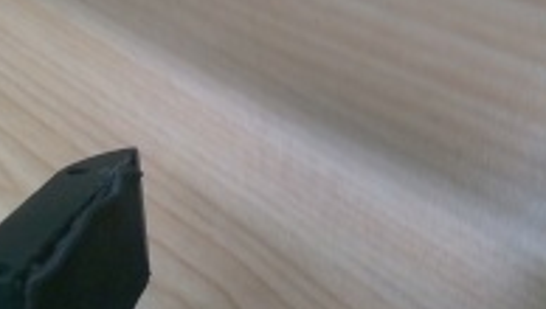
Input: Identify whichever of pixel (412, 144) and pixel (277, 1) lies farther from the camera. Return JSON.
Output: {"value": "pixel (277, 1)"}
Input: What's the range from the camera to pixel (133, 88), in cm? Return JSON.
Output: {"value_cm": 14.6}
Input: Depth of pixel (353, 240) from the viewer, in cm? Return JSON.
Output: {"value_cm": 12.4}
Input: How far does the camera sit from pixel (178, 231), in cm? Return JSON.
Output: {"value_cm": 13.0}
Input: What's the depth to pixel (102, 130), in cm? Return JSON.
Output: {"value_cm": 14.3}
